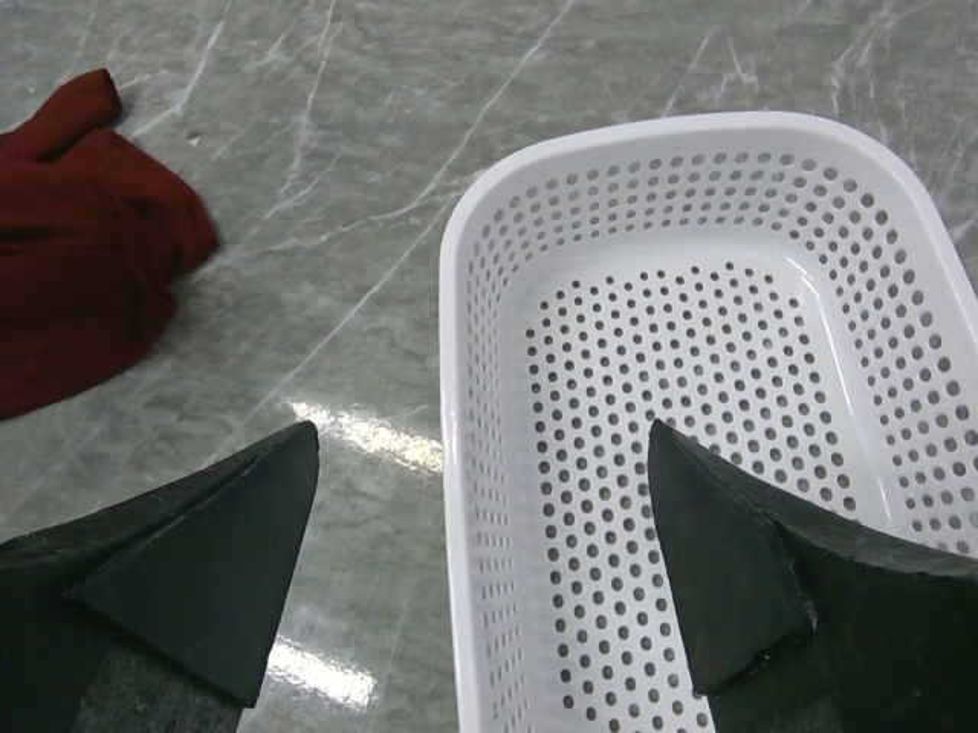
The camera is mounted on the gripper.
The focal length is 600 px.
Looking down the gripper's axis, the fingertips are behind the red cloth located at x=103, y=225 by 10 in.
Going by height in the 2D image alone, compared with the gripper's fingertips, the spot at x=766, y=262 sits higher.
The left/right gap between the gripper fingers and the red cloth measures 10 in left.
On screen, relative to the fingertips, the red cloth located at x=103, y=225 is higher.
